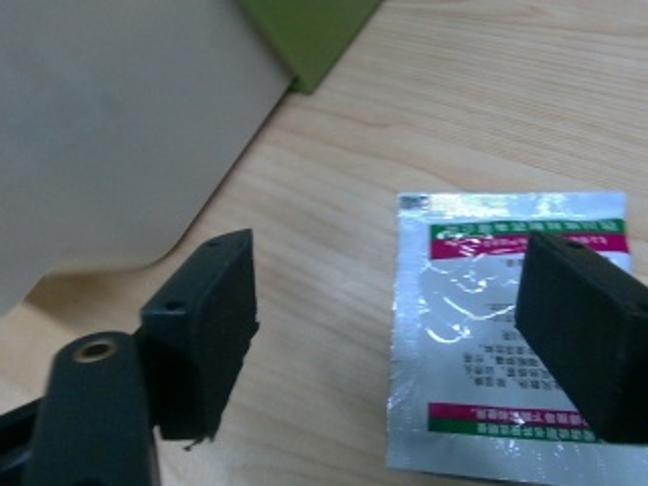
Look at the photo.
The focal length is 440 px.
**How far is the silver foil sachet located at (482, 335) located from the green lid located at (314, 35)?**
about 126 millimeters

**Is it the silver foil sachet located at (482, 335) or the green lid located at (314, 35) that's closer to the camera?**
the silver foil sachet

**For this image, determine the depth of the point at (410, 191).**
about 155 millimeters

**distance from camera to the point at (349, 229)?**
about 150 millimeters

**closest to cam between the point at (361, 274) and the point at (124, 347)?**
the point at (124, 347)

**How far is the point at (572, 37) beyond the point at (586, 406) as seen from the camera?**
about 113 millimeters

